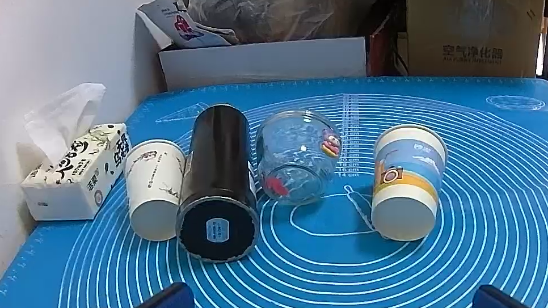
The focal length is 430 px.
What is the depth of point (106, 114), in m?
0.565
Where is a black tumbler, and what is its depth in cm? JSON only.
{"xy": [215, 219], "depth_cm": 32.1}
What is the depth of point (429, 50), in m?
0.698
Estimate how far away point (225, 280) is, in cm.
32.6
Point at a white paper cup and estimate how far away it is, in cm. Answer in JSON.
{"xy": [156, 163], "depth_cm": 36.7}
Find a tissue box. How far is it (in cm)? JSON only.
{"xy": [71, 191], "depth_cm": 37.3}
